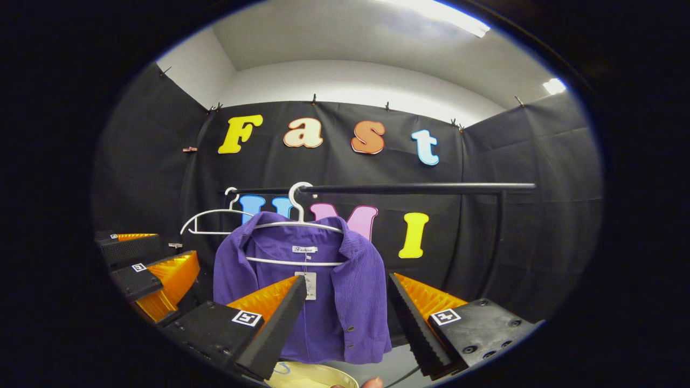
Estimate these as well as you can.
Verify: the purple shirt near (318, 291) has smaller depth from the camera than pixel (482, 263). Reply YES or NO.

YES

I'm checking: the rail near (420, 188) further than 0.1 m from the camera? Reply YES or NO.

YES

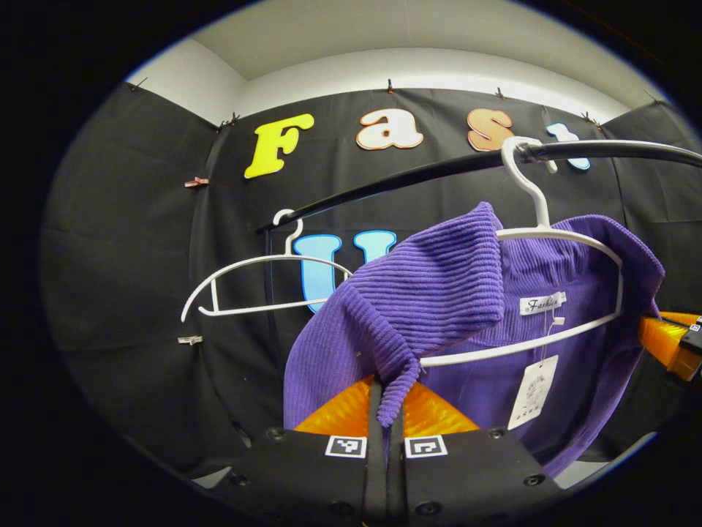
I'm checking: pixel (372, 279) further than 0.061 m from the camera? Reply YES or NO.

YES

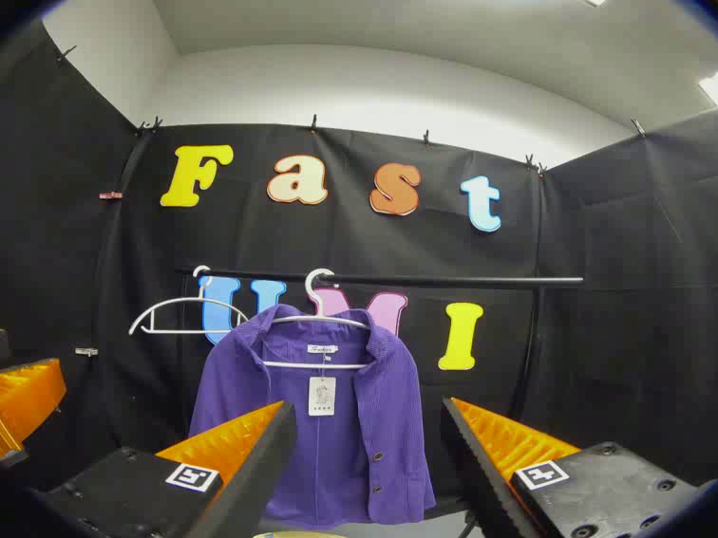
I'm checking: pixel (230, 174) further than 0.62 m from the camera? Reply YES or NO.

YES

